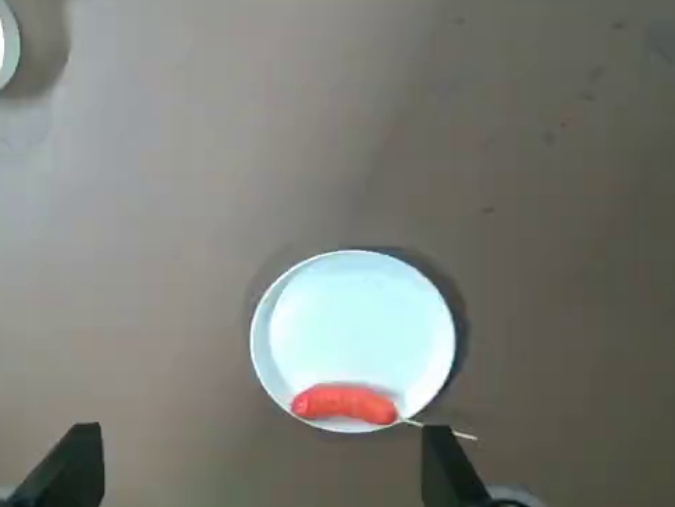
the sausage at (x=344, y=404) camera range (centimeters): 50
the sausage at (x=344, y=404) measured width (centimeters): 3
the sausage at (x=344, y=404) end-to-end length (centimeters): 9
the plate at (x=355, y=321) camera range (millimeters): 496
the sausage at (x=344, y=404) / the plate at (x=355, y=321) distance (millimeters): 78
